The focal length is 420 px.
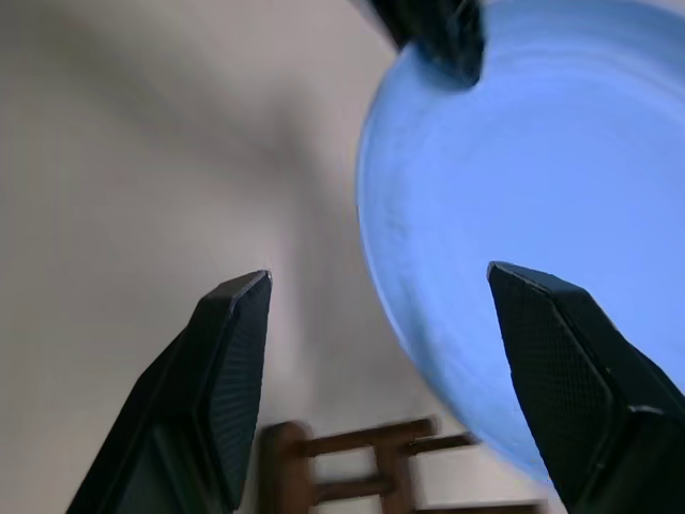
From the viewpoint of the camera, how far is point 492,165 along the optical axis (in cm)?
16.3

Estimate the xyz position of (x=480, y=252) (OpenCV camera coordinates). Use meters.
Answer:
(0.052, -0.002, 0.153)

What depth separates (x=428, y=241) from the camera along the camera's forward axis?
0.147 meters

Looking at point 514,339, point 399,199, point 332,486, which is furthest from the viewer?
point 332,486

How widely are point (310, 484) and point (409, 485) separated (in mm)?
76

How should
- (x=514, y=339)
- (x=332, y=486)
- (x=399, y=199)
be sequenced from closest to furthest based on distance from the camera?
1. (x=514, y=339)
2. (x=399, y=199)
3. (x=332, y=486)

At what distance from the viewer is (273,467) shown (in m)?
0.197

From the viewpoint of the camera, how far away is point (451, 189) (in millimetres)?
157

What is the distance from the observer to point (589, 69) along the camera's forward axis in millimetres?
178

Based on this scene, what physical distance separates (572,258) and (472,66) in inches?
3.19

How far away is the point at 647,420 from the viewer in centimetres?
5.7

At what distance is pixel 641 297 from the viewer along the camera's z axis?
14.8 centimetres

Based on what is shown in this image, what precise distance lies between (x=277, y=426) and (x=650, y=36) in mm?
240

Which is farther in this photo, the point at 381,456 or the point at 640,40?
the point at 381,456

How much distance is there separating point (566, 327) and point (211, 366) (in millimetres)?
57

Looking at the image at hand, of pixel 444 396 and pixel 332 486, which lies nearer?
pixel 444 396

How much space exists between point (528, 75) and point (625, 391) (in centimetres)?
15.3

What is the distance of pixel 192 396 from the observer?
6.0 cm

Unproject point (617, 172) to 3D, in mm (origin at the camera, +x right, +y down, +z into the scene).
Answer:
(117, -35, 174)

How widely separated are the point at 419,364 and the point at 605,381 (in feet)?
0.202

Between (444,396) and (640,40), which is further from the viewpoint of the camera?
(640,40)

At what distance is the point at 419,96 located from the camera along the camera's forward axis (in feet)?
0.510

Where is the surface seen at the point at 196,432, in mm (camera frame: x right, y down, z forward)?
(-20, 25, 60)
